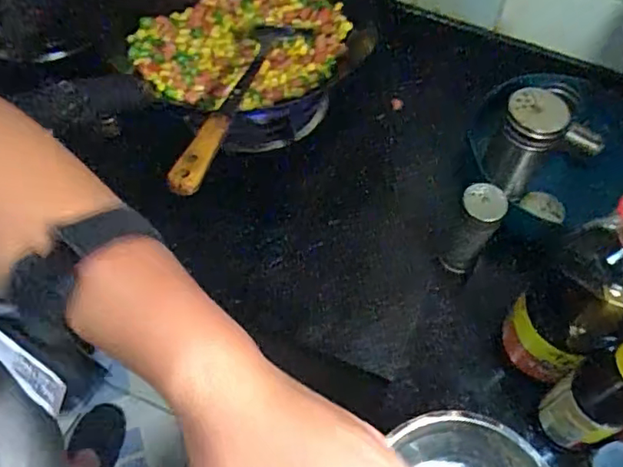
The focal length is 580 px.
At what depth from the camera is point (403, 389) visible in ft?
2.299

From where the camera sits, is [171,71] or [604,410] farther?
[171,71]

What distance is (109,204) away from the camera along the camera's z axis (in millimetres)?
331

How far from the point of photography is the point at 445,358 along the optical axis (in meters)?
0.695

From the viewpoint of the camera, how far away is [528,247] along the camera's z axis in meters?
0.673

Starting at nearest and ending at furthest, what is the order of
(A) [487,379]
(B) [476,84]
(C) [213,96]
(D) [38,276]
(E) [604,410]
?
(D) [38,276], (E) [604,410], (A) [487,379], (C) [213,96], (B) [476,84]

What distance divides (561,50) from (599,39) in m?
0.058

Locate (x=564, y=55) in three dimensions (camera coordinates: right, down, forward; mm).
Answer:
(401, -282, 886)

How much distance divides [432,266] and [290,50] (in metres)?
0.365

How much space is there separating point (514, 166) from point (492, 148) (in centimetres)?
4.4

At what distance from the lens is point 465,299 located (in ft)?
2.314

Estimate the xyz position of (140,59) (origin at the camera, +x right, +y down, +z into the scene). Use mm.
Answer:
(-232, -238, 813)

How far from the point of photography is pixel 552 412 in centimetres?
60.7

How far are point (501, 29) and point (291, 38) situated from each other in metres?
0.345

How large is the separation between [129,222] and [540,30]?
77.2 centimetres

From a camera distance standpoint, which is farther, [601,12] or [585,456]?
[601,12]

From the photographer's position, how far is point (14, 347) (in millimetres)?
334

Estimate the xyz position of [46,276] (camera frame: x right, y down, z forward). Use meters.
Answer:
(-0.136, 0.022, 0.309)

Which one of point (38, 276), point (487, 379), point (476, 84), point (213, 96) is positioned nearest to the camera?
point (38, 276)

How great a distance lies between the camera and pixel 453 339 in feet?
2.298

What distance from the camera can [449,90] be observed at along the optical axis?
3.052 ft

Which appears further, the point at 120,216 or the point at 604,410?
the point at 604,410

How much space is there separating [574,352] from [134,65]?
64.6cm
